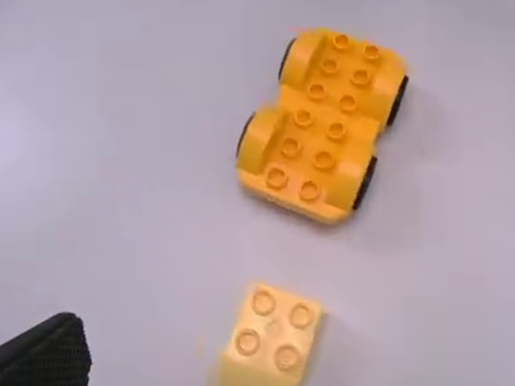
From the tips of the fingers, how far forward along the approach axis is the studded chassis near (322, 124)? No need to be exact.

around 6 inches

